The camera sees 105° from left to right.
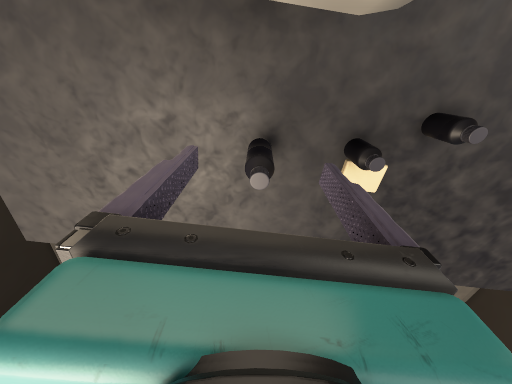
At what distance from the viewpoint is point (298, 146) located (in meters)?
0.374

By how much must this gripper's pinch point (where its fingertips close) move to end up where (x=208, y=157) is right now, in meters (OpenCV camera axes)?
(-0.098, -0.040, 0.181)

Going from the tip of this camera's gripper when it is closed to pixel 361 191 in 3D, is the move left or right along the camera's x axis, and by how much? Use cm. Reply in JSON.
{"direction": "right", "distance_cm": 7.5}

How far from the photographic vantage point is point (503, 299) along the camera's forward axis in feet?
5.158

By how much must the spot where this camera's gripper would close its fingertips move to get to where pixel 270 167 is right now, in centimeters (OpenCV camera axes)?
(1.6, -0.7, 7.5)

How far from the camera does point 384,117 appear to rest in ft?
1.138

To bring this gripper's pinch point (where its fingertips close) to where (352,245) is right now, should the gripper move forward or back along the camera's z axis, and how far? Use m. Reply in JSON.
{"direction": "back", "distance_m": 0.126}

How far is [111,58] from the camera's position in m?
0.312

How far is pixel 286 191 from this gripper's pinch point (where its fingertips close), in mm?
225

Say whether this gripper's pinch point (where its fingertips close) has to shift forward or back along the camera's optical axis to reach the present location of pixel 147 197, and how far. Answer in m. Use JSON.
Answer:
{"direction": "back", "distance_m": 0.096}

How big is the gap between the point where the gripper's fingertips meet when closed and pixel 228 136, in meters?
0.186

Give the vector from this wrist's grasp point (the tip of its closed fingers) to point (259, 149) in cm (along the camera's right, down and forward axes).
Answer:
(0.0, -3.7, 9.6)

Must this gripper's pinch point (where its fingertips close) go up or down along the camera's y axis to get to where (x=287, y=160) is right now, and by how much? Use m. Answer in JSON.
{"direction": "up", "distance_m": 0.034}

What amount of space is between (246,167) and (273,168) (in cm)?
3.9

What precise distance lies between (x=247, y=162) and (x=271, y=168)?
0.116 feet

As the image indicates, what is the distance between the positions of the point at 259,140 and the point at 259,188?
12.4cm

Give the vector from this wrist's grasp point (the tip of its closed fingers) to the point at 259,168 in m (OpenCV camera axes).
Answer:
(0.000, -0.003, 0.054)

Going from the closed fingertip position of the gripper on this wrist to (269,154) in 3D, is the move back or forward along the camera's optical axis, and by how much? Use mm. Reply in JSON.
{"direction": "forward", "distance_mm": 93}

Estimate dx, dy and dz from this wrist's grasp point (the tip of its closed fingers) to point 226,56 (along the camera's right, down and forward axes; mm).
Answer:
(-51, -182, 101)

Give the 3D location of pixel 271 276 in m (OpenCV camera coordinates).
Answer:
(0.005, 0.027, 0.063)
